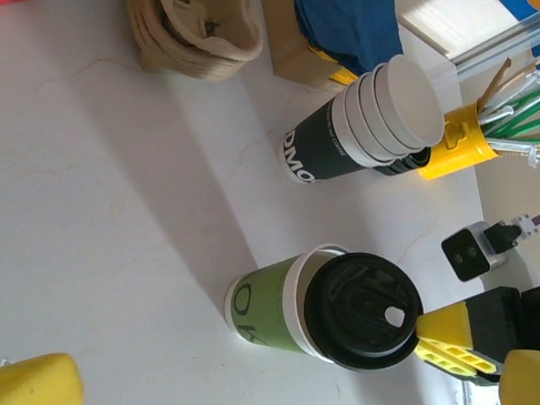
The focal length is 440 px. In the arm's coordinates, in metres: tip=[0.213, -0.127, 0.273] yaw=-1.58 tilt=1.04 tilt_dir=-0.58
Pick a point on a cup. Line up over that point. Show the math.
Cup: at (260, 306)
Where the gripper would land: (14, 378)
Gap right in the image ≈ 0.151 m
Gap up in the image ≈ 0.053 m
Image right, in the arm's axes = (cos(yaw), sin(yaw)) = (cos(-1.58), sin(-1.58)) = (-0.009, -1.000)
Image up, in the arm's axes = (-sin(yaw), cos(yaw)) = (1.000, -0.009)
Move = gap right × image right + gap up × image up = 0.151 × (-0.009, -1.000) + 0.053 × (1.000, -0.009) = (0.052, -0.151) m
New position = tip + move = (0.213, -0.127) + (0.052, -0.151) = (0.265, -0.278) m
Distance to move = √(0.052² + (-0.151)²) = 0.160 m
Lined up before the move (within 0.02 m)? 0.160 ≥ 0.02, so no
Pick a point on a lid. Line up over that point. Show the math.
Lid: at (365, 311)
Where the gripper would land: (14, 378)
Gap right in the image ≈ 0.186 m
Gap up in the image ≈ 0.045 m
Image right, in the arm's axes = (cos(yaw), sin(yaw)) = (cos(-1.58), sin(-1.58)) = (-0.009, -1.000)
Image up, in the arm's axes = (-sin(yaw), cos(yaw)) = (1.000, -0.009)
Move = gap right × image right + gap up × image up = 0.186 × (-0.009, -1.000) + 0.045 × (1.000, -0.009) = (0.043, -0.186) m
New position = tip + move = (0.213, -0.127) + (0.043, -0.186) = (0.256, -0.313) m
Distance to move = √(0.043² + (-0.186)²) = 0.191 m
Lined up before the move (within 0.02 m)? 0.191 ≥ 0.02, so no
